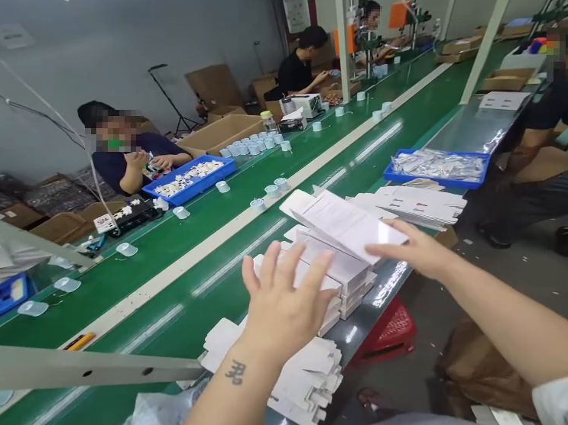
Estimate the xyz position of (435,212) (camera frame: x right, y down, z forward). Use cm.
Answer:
(46.2, 0.1, 74.5)

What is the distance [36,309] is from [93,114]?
105.5 centimetres

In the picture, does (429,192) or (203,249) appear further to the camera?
(203,249)

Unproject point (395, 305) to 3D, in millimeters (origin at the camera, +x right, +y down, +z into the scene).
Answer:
(408, 454, 857)

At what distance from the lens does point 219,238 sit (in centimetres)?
92.2

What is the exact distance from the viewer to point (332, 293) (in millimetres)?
284

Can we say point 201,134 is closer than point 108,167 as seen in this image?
No

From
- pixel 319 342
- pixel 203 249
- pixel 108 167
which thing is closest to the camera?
pixel 319 342

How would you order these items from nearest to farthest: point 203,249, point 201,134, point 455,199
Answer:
point 455,199
point 203,249
point 201,134

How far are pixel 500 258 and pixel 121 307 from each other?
200.2 centimetres

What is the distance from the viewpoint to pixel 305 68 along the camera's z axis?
6.914 ft

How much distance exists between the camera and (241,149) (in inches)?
59.10

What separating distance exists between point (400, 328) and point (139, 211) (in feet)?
4.174

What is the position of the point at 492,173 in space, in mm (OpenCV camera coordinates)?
(1295, -317, 1541)

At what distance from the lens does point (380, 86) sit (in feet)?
7.524

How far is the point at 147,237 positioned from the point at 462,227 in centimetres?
193.4

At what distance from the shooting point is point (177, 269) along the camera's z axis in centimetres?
85.3

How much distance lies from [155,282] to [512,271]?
1.934m

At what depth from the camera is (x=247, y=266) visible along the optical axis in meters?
0.283

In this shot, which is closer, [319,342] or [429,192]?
[319,342]

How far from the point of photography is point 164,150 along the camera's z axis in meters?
1.506

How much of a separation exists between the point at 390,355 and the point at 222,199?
1237 millimetres

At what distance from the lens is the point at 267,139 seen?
1496 millimetres
